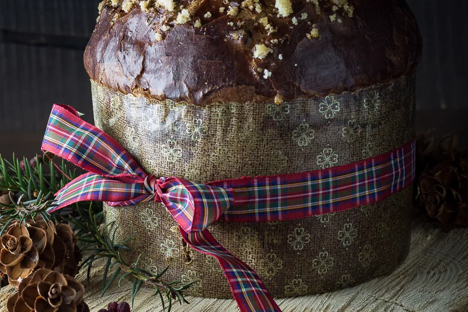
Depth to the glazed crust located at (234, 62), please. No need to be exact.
51 centimetres.
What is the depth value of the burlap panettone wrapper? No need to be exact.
53 centimetres.
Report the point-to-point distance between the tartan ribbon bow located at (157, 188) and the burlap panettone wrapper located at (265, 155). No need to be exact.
6 centimetres.
